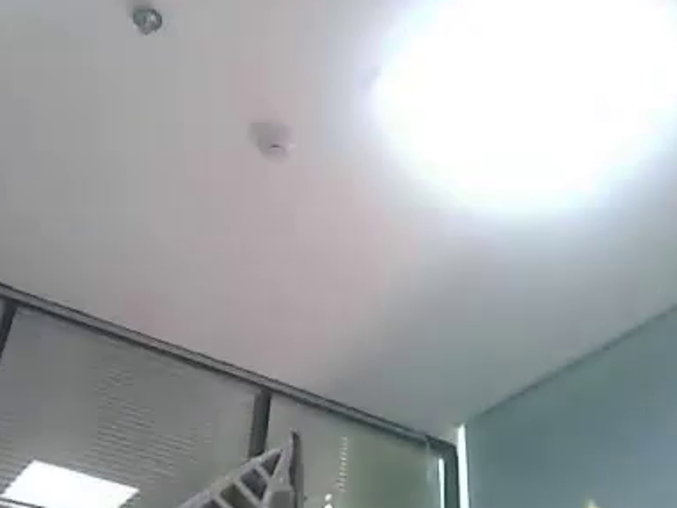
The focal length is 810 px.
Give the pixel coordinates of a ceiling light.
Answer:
[533,64]

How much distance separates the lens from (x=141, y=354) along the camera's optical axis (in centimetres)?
168.5

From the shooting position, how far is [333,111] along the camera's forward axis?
1.141m

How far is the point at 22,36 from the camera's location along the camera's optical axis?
3.599ft

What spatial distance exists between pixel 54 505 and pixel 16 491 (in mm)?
68

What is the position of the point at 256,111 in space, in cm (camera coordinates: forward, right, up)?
(115.8, -11.3, 19.9)

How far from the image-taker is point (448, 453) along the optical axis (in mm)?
2020

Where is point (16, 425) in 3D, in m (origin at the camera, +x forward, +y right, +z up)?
(1.491, -0.580, -0.311)

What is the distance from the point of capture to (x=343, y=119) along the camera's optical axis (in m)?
1.152

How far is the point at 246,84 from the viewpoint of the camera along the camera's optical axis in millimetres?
1119

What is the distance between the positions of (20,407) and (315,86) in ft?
2.780

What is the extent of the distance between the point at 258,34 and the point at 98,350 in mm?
841

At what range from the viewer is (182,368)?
1.723 meters

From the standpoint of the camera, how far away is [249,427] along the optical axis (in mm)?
1752

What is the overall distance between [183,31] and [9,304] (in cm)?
77.3
